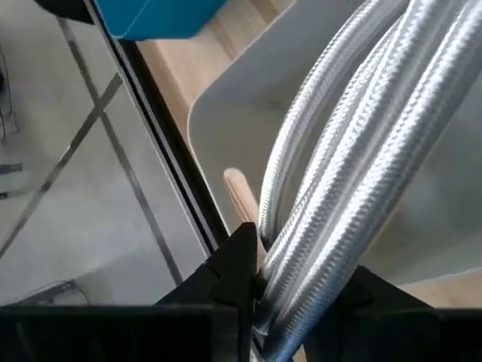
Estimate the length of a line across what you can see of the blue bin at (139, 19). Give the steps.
Physical span ≈ 8.0 cm
Opposite edges: (104, 20), (208, 20)
Span in pixels = 208 − 104 = 104 px
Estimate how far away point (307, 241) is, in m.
0.064
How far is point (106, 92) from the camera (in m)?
1.918
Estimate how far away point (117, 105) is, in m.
1.871
